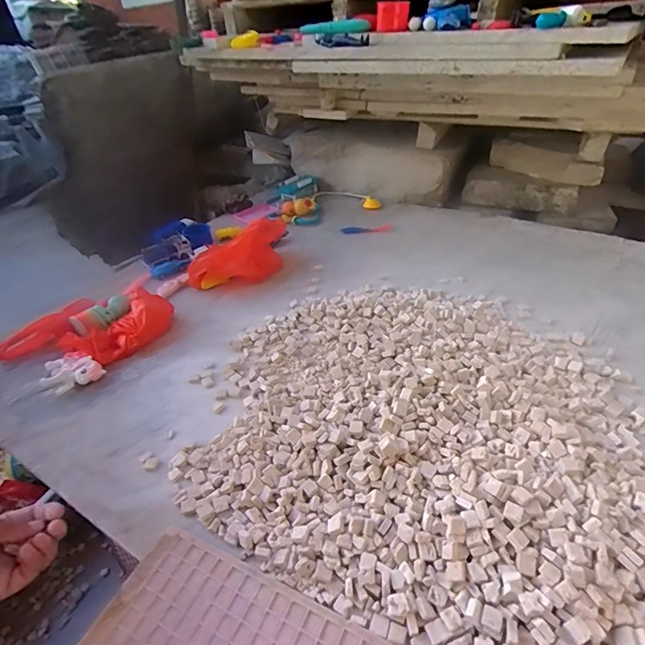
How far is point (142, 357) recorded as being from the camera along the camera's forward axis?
69.1 centimetres

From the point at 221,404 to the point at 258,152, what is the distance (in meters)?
0.82

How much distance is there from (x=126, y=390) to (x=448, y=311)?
523mm

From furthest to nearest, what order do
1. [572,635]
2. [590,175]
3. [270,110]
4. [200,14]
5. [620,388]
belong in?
[200,14] → [270,110] → [590,175] → [620,388] → [572,635]

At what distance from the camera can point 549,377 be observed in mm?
570

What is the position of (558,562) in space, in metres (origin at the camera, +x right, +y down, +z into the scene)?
(0.206, 0.209, 0.368)

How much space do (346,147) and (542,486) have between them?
0.99 meters

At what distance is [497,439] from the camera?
486 mm

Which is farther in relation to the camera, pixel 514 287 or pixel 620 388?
pixel 514 287

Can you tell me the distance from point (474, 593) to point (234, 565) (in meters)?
0.23

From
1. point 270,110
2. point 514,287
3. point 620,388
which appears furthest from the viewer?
point 270,110

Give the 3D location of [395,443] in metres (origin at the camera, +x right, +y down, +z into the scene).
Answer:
(0.083, 0.137, 0.478)

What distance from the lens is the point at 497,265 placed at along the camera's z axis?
2.794 ft

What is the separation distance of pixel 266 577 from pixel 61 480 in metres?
0.29

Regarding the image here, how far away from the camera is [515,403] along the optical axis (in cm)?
52.7

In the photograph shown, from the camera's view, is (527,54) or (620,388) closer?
(620,388)

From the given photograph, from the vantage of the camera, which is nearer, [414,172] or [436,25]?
[436,25]

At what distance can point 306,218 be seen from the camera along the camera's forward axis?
42.19 inches

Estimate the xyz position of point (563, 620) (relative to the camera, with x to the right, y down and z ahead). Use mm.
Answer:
(197, 243, 344)

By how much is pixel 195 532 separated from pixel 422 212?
0.90 meters

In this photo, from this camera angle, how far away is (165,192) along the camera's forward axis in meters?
1.45

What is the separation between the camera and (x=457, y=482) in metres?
0.43

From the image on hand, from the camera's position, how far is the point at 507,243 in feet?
3.03
